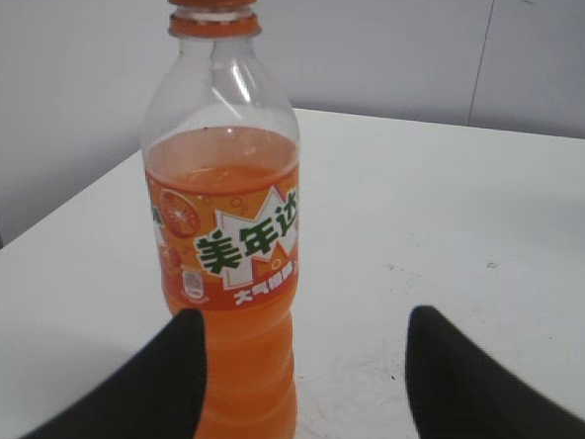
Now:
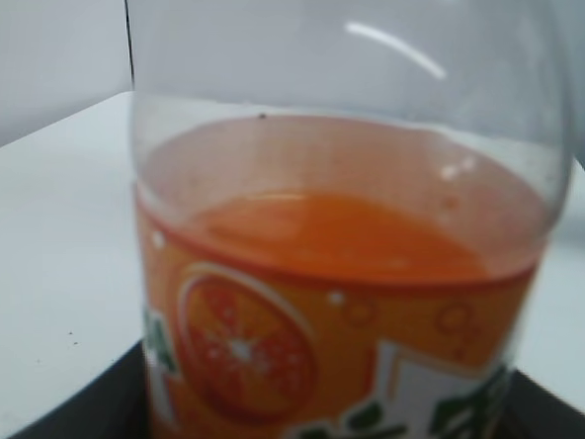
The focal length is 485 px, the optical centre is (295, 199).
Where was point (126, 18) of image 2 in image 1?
hidden
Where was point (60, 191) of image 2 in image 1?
hidden
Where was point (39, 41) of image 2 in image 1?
[157, 61]
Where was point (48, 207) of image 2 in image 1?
hidden
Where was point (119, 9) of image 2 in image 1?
hidden
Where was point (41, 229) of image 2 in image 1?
hidden
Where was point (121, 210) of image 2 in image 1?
hidden
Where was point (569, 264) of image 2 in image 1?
out of view
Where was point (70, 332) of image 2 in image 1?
hidden
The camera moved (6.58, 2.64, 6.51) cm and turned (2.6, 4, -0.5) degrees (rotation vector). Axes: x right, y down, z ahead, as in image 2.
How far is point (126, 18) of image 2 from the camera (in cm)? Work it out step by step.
Match in image 1: hidden, so can't triangulate
Estimated depth ≈ 64.4 cm
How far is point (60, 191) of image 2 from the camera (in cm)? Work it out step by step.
Match in image 1: hidden, so can't triangulate
Estimated depth ≈ 39.9 cm
